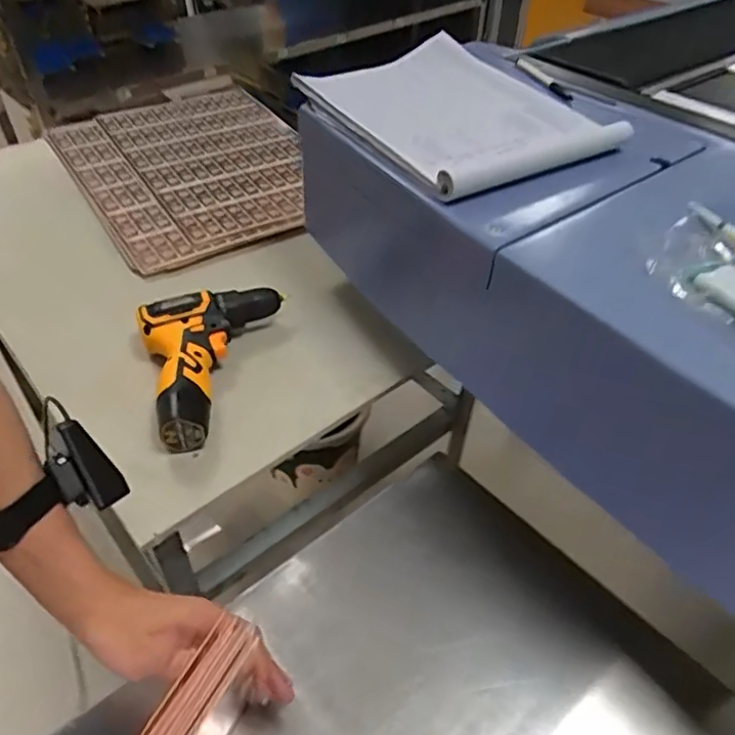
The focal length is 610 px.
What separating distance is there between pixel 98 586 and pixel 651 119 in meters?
0.702

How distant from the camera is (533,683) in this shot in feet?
1.664

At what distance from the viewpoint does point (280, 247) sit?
33.09 inches

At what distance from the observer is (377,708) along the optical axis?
50.2 centimetres

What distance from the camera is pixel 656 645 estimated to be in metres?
0.539

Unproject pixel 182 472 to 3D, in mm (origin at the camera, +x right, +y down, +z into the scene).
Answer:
(-174, 99, 576)

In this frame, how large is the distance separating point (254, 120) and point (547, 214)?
0.799 m

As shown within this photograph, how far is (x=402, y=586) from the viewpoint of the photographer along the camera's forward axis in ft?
1.925

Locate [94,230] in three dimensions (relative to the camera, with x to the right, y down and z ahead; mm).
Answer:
(-379, -190, 848)

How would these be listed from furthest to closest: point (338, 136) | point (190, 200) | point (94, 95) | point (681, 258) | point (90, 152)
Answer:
point (94, 95) > point (90, 152) > point (190, 200) > point (338, 136) > point (681, 258)

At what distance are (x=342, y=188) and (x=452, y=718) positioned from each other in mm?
493

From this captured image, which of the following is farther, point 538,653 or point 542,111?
point 542,111

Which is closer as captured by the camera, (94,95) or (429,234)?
(429,234)

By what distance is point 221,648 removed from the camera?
373 millimetres

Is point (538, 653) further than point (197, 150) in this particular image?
No

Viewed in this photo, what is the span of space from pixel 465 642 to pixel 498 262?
13.11 inches

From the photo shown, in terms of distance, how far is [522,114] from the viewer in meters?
0.631

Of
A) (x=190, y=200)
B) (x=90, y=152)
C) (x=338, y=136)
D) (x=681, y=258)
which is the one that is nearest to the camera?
(x=681, y=258)

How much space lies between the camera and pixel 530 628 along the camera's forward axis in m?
0.545

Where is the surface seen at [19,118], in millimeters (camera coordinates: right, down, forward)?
(-1139, -817, 2000)

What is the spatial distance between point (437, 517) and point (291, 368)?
0.775 ft

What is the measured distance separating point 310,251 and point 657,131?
17.21 inches

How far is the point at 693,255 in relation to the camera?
0.480 meters
